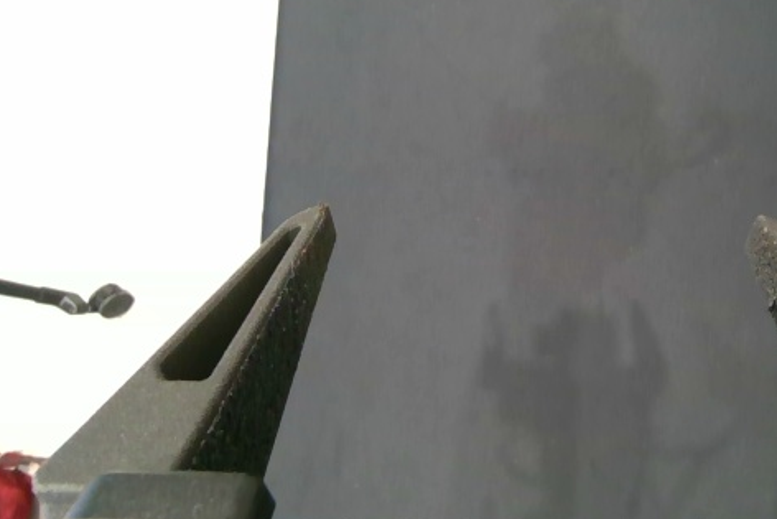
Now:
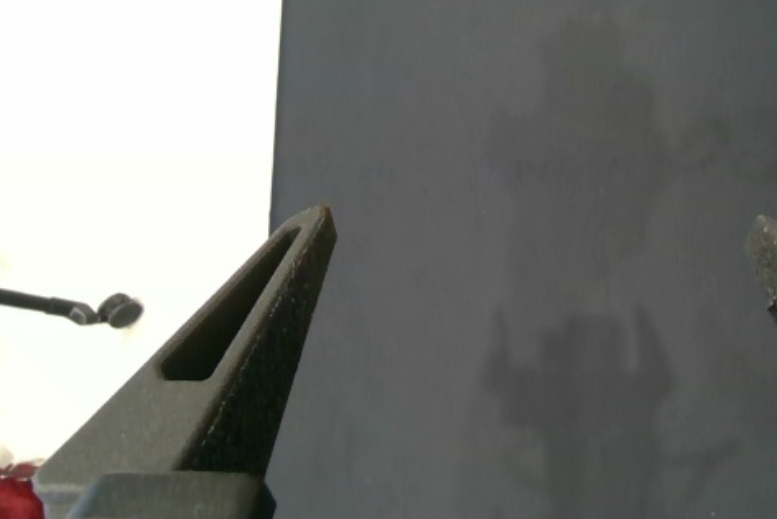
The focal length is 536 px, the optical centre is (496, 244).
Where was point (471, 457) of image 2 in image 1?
[463, 459]
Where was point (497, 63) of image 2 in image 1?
[500, 65]
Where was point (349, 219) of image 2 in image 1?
[346, 219]
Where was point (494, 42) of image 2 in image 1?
[497, 43]
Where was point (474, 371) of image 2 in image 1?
[469, 374]
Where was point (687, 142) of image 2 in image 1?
[688, 151]
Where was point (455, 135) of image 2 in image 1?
[455, 137]
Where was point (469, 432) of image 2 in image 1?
[462, 434]
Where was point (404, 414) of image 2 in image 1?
[397, 415]
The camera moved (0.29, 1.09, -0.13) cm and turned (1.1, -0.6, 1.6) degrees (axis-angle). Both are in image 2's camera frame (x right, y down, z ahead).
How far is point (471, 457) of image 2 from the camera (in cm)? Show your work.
Same point in image 1: (463, 459)
Lens distortion: small
With the camera's turn undone = (463, 459) rotated by (-1.1, 0.6, -1.6) degrees = (475, 472)
Shift in y = 472 − 457 = 15 px
Pixels from centre = 472 − 244 = 228 px
Depth = (focal length × move down − pixels from centre × move ahead) / shift = (536 × 1.09 − 228 × (-0.13)) / 15 = (584.24 − (-29.64)) / 15 = 613.88 / 15 = 40.9 cm
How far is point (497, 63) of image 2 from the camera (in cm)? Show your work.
Same point in image 1: (500, 65)
Lens distortion: small
With the camera's turn undone = (500, 65) rotated by (-1.1, 0.6, -1.6) degrees = (501, 76)
Shift in y = 76 − 63 = 13 px
Pixels from centre = 76 − 244 = -168 px
Depth = (focal length × move down − pixels from centre × move ahead) / shift = (536 × 1.09 − (-168) × (-0.13)) / 13 = (584.24 − 21.84) / 13 = 562.4 / 13 = 43.3 cm
